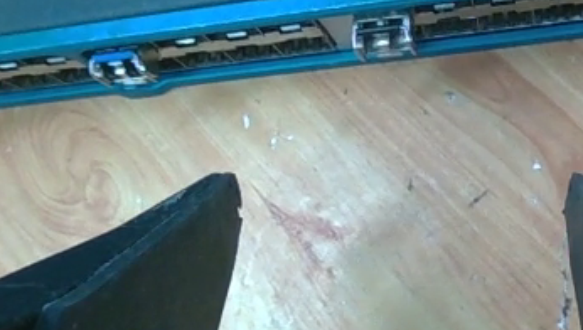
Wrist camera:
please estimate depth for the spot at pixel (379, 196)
193 millimeters
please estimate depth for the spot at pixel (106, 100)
230 millimeters
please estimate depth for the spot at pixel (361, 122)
200 millimeters
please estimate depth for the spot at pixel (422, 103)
195 millimeters
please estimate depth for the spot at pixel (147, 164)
220 millimeters
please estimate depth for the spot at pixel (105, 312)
97 millimeters
